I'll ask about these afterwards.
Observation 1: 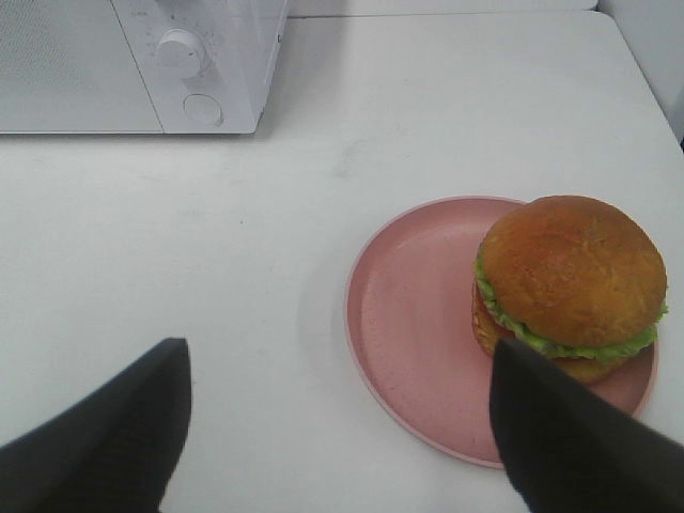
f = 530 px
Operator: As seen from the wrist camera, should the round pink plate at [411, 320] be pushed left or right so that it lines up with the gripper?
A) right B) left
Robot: B) left
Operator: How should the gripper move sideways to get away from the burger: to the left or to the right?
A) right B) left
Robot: B) left
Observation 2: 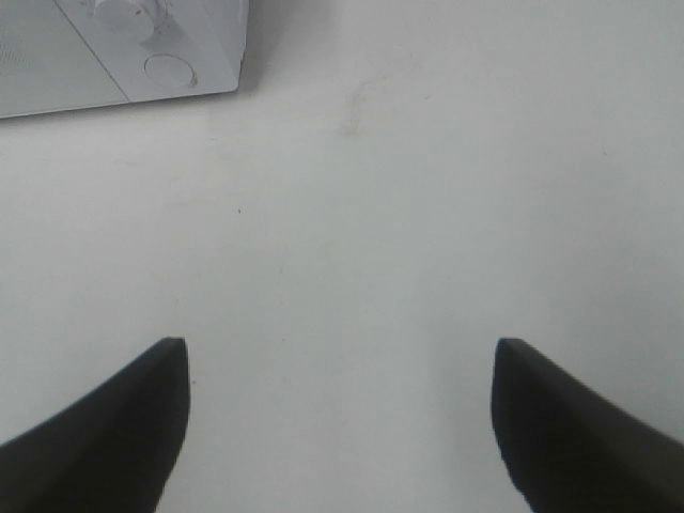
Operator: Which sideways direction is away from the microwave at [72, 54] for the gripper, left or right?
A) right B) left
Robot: A) right
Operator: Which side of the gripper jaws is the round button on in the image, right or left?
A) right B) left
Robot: B) left
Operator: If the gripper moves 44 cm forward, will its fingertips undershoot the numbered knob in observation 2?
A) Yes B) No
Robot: B) No
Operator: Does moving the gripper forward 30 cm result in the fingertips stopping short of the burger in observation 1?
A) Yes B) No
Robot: B) No
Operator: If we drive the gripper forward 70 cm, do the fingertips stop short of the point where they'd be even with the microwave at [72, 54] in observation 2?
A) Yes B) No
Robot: B) No
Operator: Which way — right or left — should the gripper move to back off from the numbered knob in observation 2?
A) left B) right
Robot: B) right
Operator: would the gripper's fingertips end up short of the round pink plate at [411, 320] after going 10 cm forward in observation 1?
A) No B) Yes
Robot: B) Yes
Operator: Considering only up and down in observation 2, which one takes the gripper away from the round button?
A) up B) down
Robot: B) down
